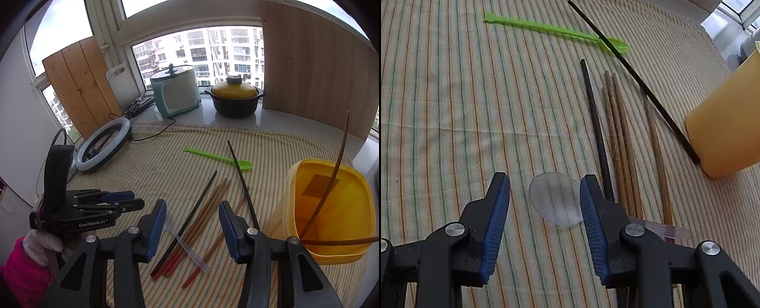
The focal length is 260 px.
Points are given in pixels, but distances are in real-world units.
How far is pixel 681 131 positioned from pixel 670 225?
12.2 cm

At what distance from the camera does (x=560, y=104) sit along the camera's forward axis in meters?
0.221

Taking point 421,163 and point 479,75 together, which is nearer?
point 421,163

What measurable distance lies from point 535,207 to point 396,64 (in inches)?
6.11

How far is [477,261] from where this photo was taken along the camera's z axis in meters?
0.071

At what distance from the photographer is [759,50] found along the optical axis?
7.31 inches

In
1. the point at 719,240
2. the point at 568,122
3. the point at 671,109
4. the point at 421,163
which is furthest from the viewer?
the point at 671,109

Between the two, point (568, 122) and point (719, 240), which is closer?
point (568, 122)

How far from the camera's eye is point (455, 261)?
6.9 centimetres

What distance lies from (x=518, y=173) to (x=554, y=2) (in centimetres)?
22.4

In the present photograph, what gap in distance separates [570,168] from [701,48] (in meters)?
0.419

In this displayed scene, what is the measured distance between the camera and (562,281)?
0.165 m

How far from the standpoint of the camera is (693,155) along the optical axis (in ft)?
0.902

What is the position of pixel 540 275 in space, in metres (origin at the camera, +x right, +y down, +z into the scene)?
(-0.017, 0.082, 0.160)

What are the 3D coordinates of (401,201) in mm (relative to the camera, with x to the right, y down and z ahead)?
(-103, 34, 134)

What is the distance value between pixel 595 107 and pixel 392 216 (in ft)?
0.615

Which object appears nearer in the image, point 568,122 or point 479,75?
point 479,75

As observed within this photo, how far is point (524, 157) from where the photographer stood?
0.186 m

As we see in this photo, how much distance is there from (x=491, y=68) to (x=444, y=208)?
122mm

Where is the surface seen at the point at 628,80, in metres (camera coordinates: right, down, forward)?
(0.067, -0.081, 0.280)

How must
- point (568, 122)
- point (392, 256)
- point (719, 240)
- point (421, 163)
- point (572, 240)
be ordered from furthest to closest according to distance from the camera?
1. point (719, 240)
2. point (568, 122)
3. point (572, 240)
4. point (421, 163)
5. point (392, 256)

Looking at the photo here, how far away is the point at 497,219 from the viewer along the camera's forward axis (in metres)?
0.094

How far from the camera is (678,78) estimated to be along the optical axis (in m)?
0.337
